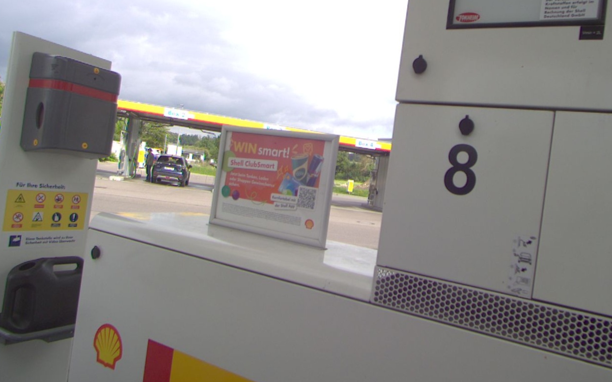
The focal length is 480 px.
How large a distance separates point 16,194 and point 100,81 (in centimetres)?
1416

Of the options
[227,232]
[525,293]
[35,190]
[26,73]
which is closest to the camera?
[26,73]

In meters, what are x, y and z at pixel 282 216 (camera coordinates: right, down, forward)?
(-0.84, 0.89, 18.09)

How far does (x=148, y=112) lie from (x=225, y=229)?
12.9 metres

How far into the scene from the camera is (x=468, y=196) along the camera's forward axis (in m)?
25.0

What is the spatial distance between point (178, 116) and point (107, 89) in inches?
897

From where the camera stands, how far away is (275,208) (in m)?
21.2

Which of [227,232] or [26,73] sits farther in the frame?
[227,232]

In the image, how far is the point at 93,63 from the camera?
2245mm

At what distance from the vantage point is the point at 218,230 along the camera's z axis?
1268cm

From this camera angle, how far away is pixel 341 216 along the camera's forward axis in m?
22.3

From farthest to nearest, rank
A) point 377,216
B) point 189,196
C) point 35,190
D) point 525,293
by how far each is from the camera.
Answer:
point 377,216 > point 189,196 > point 35,190 > point 525,293

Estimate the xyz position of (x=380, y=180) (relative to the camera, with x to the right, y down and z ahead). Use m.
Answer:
(4.59, -0.59, 29.32)

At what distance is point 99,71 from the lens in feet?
7.45

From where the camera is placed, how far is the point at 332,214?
73.1 feet

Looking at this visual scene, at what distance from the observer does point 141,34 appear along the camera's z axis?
2.12m

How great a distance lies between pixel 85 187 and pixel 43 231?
7.04m

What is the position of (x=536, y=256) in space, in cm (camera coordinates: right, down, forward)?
(797, 220, 1637)

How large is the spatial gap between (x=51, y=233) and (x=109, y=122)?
720 centimetres

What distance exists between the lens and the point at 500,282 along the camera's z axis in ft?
31.8

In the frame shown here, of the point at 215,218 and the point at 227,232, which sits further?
the point at 215,218

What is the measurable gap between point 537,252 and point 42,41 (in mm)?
18625

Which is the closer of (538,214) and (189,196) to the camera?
(189,196)
